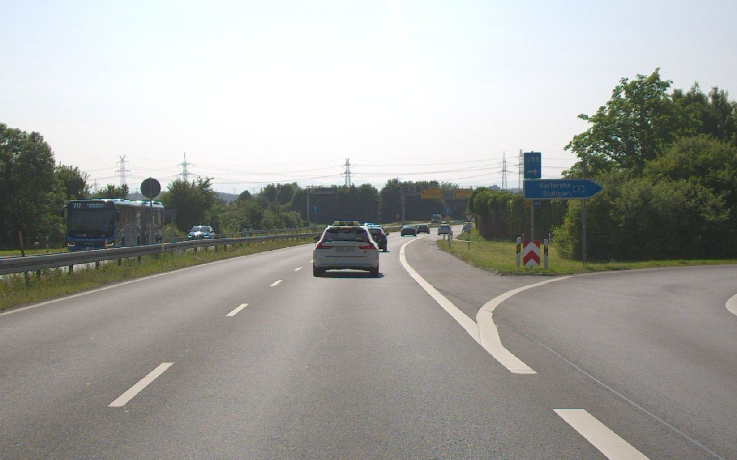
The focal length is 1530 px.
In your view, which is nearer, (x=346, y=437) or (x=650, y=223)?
(x=346, y=437)

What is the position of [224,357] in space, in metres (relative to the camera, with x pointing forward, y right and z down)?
(17.14, -1.61, 1.42)

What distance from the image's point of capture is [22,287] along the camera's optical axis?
31.7 m

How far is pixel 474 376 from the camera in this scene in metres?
15.4

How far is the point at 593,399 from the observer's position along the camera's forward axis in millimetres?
13302

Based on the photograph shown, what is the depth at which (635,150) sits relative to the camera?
247 feet

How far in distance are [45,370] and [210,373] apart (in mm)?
1678

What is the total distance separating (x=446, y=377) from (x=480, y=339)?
4.91m

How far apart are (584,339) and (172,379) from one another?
7.22m

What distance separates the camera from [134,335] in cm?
2002

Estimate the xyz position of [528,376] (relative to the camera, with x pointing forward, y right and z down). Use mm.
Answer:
(15278, 1595, 1455)

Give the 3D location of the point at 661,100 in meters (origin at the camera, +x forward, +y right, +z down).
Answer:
(74.20, 14.12, -6.23)

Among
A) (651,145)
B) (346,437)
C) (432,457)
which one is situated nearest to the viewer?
(432,457)

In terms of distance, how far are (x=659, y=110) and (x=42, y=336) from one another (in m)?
57.4

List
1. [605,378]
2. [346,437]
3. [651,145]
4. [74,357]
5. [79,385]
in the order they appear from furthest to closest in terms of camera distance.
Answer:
[651,145] → [74,357] → [605,378] → [79,385] → [346,437]

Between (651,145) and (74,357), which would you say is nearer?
(74,357)

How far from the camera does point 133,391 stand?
13696 mm

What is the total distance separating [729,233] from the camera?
6298 centimetres

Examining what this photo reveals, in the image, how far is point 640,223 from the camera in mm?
63139

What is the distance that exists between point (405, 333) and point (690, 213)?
44490 millimetres

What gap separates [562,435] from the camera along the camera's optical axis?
11.0 meters

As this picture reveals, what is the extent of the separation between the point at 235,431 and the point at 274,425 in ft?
1.82

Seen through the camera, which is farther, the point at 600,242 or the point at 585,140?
the point at 585,140
